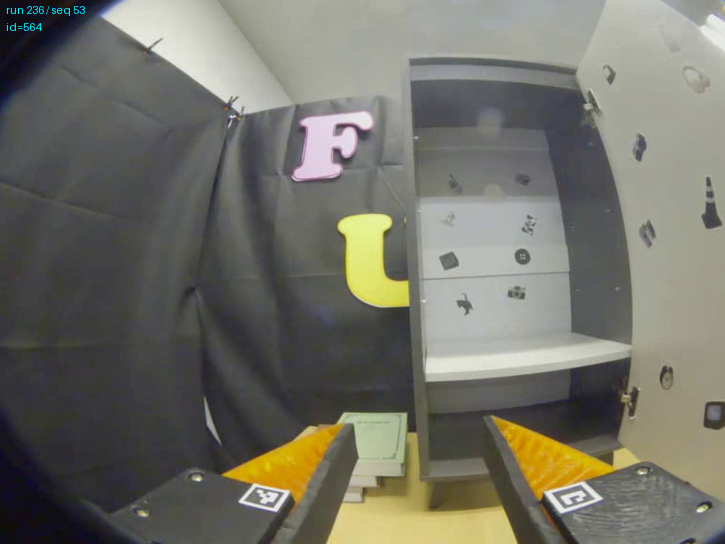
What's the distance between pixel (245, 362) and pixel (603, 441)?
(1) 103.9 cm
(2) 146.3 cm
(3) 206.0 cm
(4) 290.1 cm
(1) 103.9 cm
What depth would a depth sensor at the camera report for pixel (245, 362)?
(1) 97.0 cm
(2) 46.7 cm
(1) 97.0 cm
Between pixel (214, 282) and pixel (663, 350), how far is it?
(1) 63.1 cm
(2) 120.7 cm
(2) 120.7 cm
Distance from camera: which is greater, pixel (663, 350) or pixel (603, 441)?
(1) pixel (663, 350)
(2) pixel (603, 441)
(2) pixel (603, 441)
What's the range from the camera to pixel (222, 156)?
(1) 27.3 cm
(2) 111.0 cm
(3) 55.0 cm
(2) 111.0 cm
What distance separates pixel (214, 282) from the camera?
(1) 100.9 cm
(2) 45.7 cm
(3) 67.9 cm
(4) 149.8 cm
(1) 100.9 cm
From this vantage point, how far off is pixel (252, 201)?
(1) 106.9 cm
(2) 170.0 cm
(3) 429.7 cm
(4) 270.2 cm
(1) 106.9 cm
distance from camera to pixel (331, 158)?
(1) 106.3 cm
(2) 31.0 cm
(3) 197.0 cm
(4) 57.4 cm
(1) 106.3 cm
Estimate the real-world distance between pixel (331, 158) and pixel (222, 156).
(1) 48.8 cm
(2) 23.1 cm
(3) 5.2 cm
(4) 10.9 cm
(1) 48.8 cm
